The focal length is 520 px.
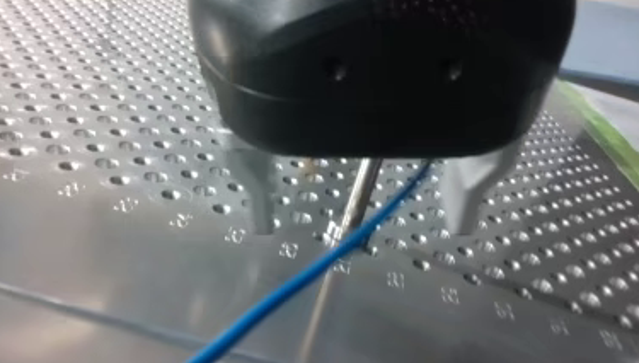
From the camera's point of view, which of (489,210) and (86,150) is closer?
(86,150)

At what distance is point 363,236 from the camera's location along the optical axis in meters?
0.203

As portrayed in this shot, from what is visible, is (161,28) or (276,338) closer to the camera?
(276,338)

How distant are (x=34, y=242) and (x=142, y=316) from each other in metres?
0.044

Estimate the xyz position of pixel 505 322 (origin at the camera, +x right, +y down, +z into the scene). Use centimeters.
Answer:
(6.4, 4.9, 17.8)

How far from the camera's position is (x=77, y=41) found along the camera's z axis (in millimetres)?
337

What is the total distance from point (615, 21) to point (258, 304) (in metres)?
1.176

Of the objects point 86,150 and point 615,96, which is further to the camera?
point 615,96

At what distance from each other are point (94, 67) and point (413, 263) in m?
0.220

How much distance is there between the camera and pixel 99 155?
212 millimetres

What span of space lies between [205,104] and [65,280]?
0.165 m

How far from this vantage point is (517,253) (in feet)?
0.740

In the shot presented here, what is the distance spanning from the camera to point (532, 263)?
0.221 metres

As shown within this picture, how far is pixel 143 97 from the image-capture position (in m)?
0.284

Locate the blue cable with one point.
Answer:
(254, 311)

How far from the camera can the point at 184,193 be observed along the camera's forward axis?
20.3 cm

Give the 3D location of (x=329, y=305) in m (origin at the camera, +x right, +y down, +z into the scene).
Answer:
(0.003, 0.040, 0.163)

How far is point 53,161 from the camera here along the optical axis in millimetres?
200
